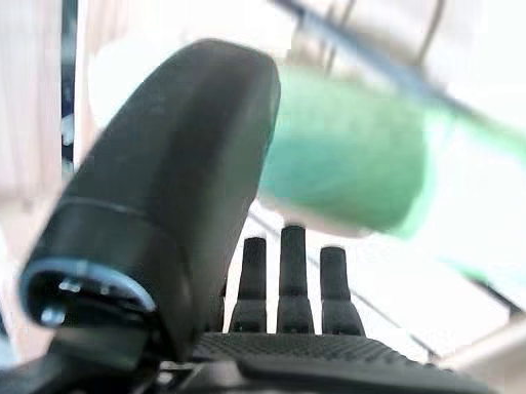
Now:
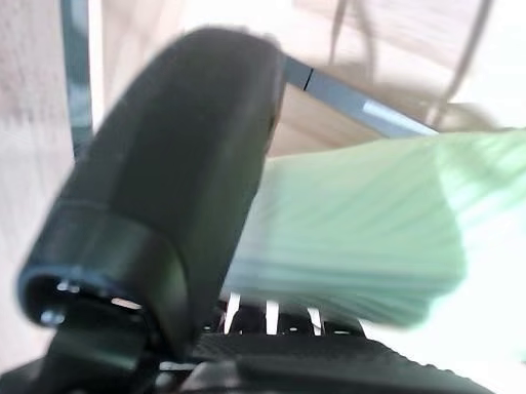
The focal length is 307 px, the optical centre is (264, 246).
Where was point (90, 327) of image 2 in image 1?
on the gripper
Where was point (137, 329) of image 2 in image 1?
on the gripper
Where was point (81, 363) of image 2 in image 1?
on the gripper
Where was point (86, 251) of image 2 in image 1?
on the gripper
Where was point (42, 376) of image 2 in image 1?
on the gripper
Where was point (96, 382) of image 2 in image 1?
on the gripper
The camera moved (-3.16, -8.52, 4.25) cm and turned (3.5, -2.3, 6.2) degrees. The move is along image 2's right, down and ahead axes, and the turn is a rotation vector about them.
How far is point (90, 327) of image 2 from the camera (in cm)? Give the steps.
Match in image 1: it moves with the camera, so can't triangulate
Estimated depth ≈ 5.2 cm
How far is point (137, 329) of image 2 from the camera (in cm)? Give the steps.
Match in image 1: it moves with the camera, so can't triangulate
Estimated depth ≈ 5.3 cm
